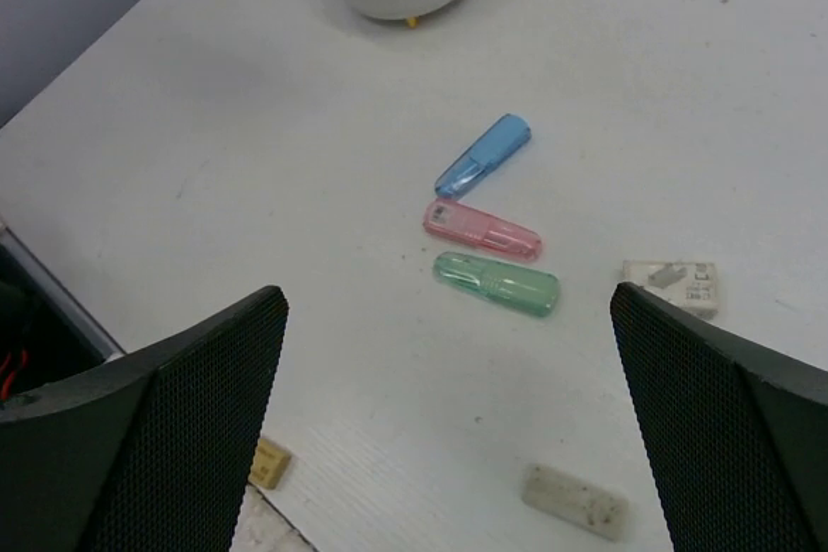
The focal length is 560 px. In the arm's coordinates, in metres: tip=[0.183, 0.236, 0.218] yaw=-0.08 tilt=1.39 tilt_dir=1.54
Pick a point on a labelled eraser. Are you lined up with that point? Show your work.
Labelled eraser: pixel (552, 491)
Going straight down, the gripper lands at: (537, 420)
Error right in the picture: about 0.006 m
Error up in the picture: about -0.039 m
Picture right, in the arm's axes = (cos(yaw), sin(yaw)) = (cos(-0.08), sin(-0.08)) = (0.997, -0.080)
Picture up, in the arm's axes = (-sin(yaw), cos(yaw)) = (0.080, 0.997)
Move = error right * picture right + error up * picture up = 0.006 * (0.997, -0.080) + (-0.039) * (0.080, 0.997) = (0.003, -0.039) m
Target = tip + move = (0.183, 0.236) + (0.003, -0.039) = (0.186, 0.197) m
Length of the move = sqrt(0.003^2 + (-0.039)^2) = 0.039 m
Lined up (within 0.02 m)? 0.039 >= 0.02, so no
